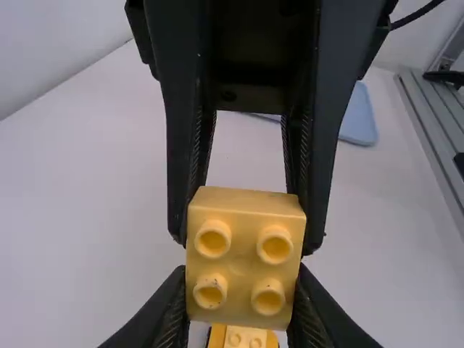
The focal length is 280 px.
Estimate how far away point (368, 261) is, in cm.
33.5
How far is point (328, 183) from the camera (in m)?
0.08
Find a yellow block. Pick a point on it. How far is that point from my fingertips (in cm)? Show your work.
Where the fingertips would meet: pixel (239, 279), depth ~ 9.5 cm
Yellow block: pixel (245, 233), depth ~ 7.7 cm
Ahead = object depth - fingertip depth = 7.7 - 9.5 = -1.8 cm
Right of the fingertips ~ 0.1 cm
Down from the fingertips ~ -1.9 cm
Straight-line distance = sqrt(ahead**2 + right**2 + down**2) = sqrt((-1.8)**2 + 0.1**2 + (-1.9)**2) = 2.6 cm
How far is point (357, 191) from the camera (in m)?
0.42
